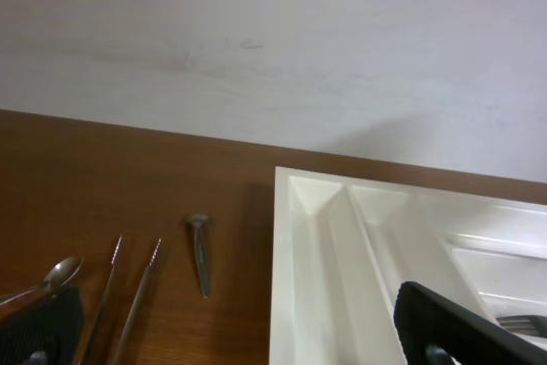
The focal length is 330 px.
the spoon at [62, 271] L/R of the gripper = left
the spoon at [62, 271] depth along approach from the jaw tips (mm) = 167
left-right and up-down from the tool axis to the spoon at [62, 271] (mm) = 166 to the left and 135 down
